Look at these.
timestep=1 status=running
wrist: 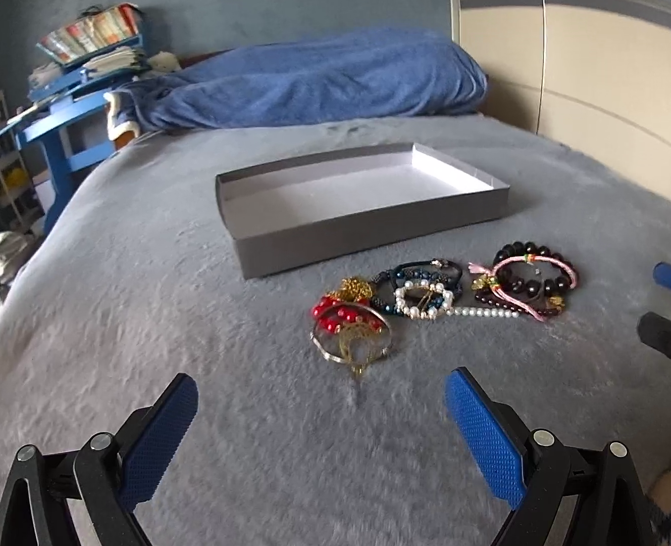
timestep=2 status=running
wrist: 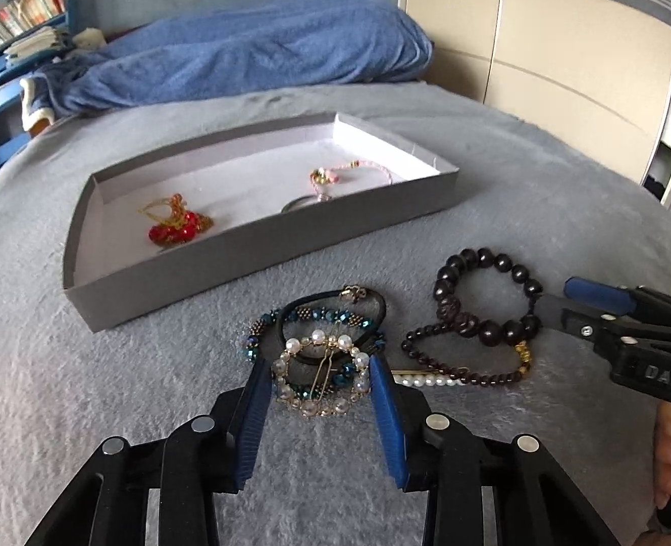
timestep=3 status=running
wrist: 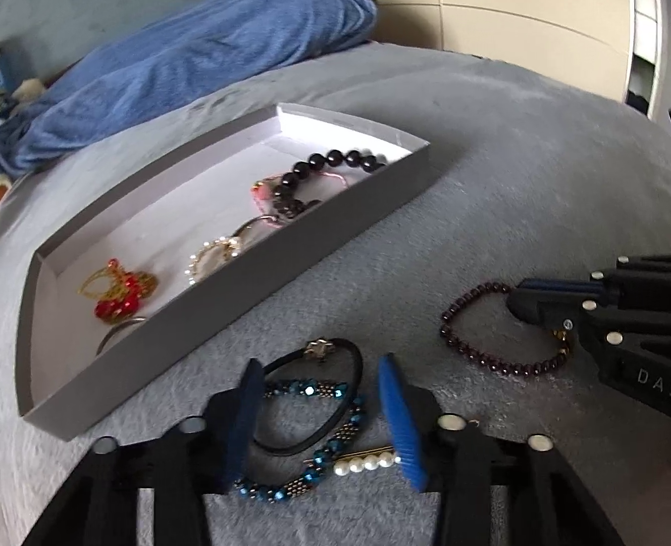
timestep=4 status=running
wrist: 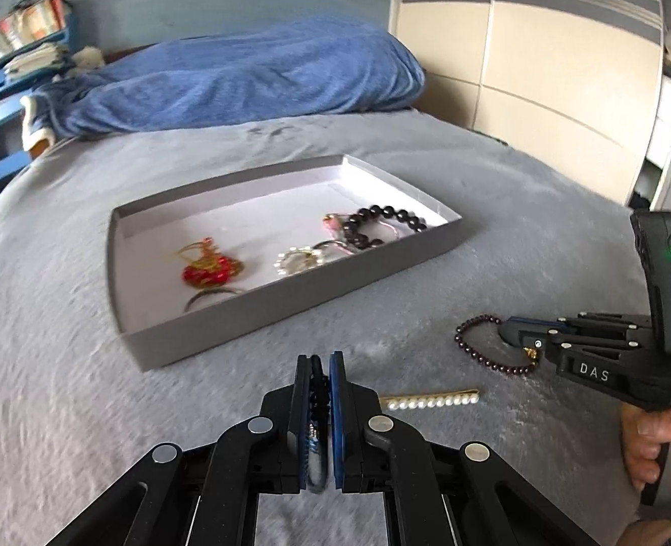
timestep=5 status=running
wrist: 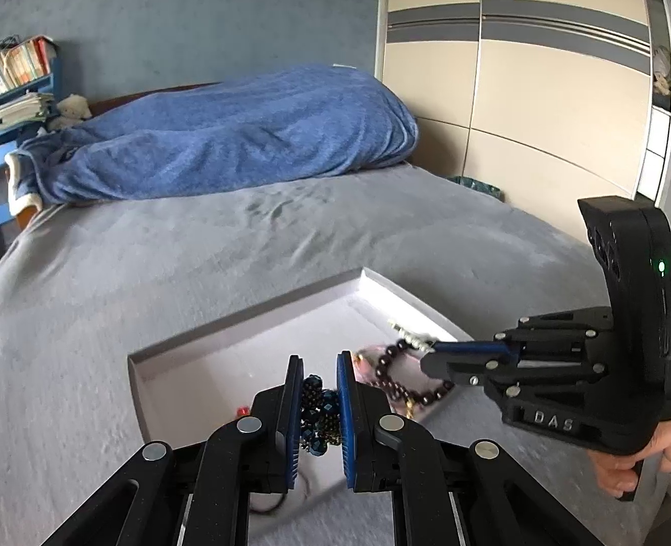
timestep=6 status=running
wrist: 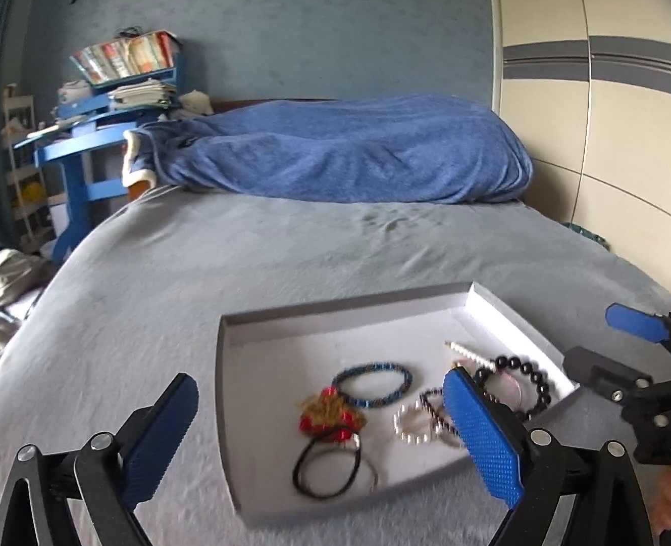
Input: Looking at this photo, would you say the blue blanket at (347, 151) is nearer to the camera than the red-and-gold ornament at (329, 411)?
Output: No
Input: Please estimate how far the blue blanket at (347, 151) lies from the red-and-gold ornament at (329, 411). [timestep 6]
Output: About 845 mm, straight-line.
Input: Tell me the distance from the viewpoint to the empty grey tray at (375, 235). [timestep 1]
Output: Looks like 255 mm.
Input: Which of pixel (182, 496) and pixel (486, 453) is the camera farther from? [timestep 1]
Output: Pixel (182, 496), I'd say.
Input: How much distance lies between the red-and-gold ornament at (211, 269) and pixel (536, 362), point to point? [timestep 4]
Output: Just about 254 mm.
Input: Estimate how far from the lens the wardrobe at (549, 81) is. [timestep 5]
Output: 915 mm from the camera.
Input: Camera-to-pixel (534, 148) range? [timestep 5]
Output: Depth: 1106 mm.
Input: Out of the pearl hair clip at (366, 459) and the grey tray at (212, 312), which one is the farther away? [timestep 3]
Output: I think the grey tray.
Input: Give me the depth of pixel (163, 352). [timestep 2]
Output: About 137 mm.
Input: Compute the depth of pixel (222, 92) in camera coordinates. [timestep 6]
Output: Estimated at 1398 mm.
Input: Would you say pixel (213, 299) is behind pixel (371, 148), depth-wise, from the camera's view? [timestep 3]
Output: No
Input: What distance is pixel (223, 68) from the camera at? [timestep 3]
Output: About 704 mm from the camera.
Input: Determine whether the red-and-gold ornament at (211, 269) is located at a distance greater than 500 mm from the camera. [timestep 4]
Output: No
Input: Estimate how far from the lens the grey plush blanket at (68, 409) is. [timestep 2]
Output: Depth: 102 mm.
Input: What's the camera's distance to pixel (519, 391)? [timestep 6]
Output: Around 234 mm.
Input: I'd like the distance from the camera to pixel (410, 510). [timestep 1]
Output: I'd say 99 mm.
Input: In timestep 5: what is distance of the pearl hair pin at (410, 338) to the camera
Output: Around 321 mm.
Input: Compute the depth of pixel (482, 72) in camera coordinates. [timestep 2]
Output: It's about 1224 mm away.
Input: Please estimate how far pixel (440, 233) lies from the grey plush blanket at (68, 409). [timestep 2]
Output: It's about 267 mm.
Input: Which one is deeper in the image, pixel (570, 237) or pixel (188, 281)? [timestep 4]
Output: It's pixel (570, 237).
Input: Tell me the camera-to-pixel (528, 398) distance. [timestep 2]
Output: 125 mm or so.
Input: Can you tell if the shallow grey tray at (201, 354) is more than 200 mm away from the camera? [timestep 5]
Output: Yes
